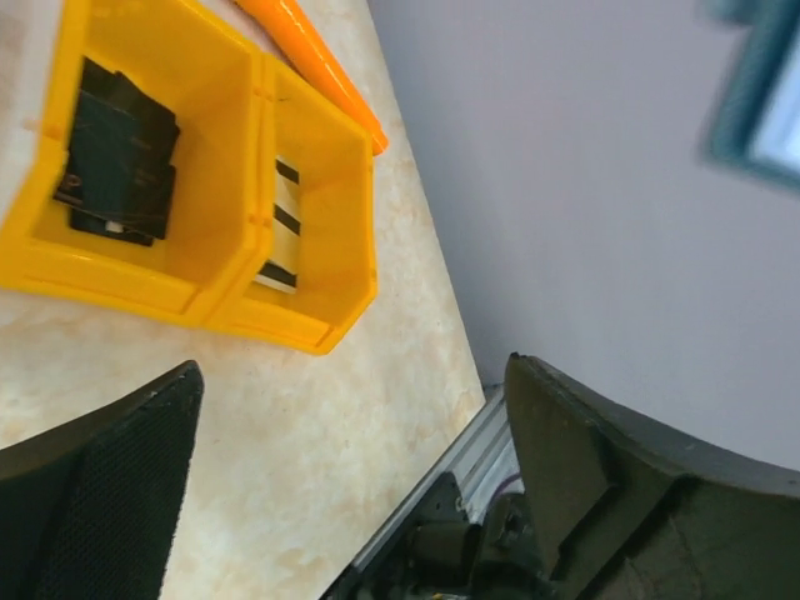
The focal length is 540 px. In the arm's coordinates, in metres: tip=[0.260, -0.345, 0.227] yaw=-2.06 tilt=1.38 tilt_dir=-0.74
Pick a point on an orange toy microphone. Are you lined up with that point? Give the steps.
Orange toy microphone: pixel (303, 56)
Where the gripper would land if it went straight down: (25, 436)
Error right in the image ≈ 0.141 m
Error up in the image ≈ 0.347 m
Image right, in the arm's axes = (cos(yaw), sin(yaw)) = (cos(-2.06), sin(-2.06)) = (-0.470, -0.883)
Image up, in the arm's axes = (-sin(yaw), cos(yaw)) = (0.883, -0.470)
Move = error right × image right + error up × image up = 0.141 × (-0.470, -0.883) + 0.347 × (0.883, -0.470) = (0.240, -0.288) m
New position = tip + move = (0.260, -0.345) + (0.240, -0.288) = (0.500, -0.633) m
Distance to move = √(0.240² + (-0.288)²) = 0.375 m
Lined up (within 0.02 m)? 0.375 ≥ 0.02, so no
